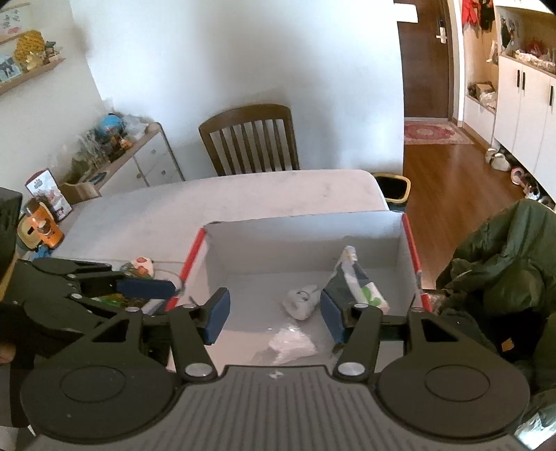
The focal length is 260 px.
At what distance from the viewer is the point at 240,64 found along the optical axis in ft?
3.218

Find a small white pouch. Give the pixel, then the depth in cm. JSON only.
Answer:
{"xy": [301, 302], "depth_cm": 32.5}

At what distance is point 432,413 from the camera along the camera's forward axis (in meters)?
0.037

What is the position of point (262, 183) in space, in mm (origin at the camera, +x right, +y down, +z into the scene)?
(-33, -118, 599)

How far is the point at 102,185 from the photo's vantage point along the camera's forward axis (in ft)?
2.852

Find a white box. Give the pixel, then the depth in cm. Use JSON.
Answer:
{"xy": [306, 239], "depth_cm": 34.5}

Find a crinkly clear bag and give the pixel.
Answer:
(290, 343)

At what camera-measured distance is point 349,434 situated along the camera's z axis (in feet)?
0.121

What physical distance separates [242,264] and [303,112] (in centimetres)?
97.7

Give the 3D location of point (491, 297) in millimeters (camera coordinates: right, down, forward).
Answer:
(490, 146, 428)

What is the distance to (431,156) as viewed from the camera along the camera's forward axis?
5.983ft

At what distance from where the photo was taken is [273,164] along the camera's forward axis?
4.036ft

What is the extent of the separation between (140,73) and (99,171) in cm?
56.1

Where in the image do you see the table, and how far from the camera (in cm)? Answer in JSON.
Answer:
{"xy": [243, 194], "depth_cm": 58.2}

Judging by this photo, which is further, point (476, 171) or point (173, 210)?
point (476, 171)

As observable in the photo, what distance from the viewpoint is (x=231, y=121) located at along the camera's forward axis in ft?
3.576

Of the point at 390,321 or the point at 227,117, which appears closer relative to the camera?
the point at 390,321

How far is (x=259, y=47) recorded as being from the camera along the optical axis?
2.999ft

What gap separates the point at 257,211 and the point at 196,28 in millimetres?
996

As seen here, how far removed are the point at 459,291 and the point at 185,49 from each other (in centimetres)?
141.1

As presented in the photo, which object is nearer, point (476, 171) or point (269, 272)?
point (269, 272)

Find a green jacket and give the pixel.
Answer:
(500, 264)
